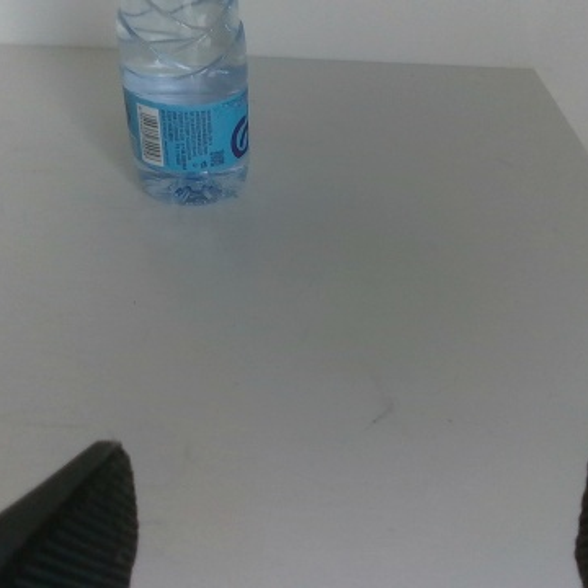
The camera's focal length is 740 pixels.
**Is the bottle @ (180, 35) to the gripper's left or to its right?**
Left

**By how much should the gripper move forward to bring its tips level with the bottle @ (180, 35)?**
28.7 centimetres

**In the wrist camera, up or down from the end effector centerline, how far is the bottle @ (180, 35)?**
Up by 6.8 centimetres

